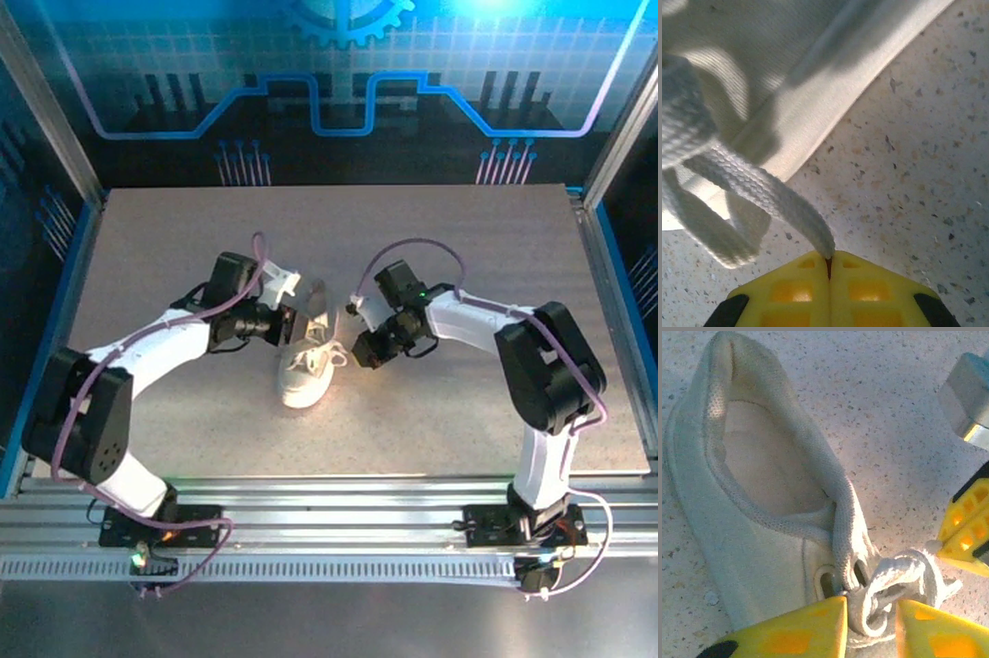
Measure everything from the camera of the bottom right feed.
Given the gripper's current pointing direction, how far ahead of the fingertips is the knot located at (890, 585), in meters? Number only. 0.015
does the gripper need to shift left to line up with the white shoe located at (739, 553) yes
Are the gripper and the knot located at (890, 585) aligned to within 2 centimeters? yes
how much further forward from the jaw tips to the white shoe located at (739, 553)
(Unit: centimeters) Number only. 2.6
